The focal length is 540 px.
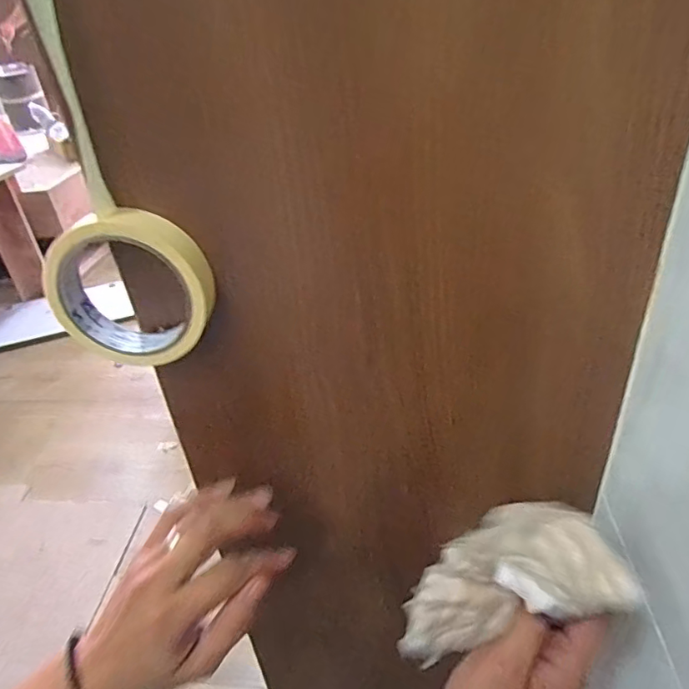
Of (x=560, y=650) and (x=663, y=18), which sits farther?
(x=560, y=650)

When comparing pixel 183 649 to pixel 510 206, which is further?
pixel 183 649

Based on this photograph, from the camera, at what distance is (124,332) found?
14.16 inches

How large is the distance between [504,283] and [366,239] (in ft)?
0.29

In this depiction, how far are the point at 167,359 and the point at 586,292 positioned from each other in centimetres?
26.6

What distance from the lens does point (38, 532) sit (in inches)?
50.17

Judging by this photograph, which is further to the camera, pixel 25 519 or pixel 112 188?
pixel 25 519

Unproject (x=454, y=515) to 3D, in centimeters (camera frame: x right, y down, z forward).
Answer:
(9.4, 14.6, 46.0)

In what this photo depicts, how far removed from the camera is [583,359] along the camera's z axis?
356 millimetres

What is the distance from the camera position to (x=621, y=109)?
0.27 metres

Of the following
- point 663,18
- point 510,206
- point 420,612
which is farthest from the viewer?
point 420,612

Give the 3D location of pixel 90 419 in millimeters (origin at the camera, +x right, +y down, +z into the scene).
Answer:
(-734, 218, 1549)

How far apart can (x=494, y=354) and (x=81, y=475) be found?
1.33 metres

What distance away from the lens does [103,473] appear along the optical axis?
1.40m

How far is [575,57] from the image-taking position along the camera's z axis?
10.38 inches

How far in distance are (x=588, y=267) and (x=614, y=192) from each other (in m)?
0.04

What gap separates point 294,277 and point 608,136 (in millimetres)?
189

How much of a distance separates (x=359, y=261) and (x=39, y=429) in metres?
1.54

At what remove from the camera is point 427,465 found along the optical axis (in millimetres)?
427

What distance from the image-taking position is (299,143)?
0.30 m

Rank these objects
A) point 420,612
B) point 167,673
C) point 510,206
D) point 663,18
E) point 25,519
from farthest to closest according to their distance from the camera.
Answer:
point 25,519, point 420,612, point 167,673, point 510,206, point 663,18

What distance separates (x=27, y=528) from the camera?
4.261ft

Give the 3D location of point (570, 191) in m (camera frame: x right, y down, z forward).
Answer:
(0.125, -0.084, 0.299)
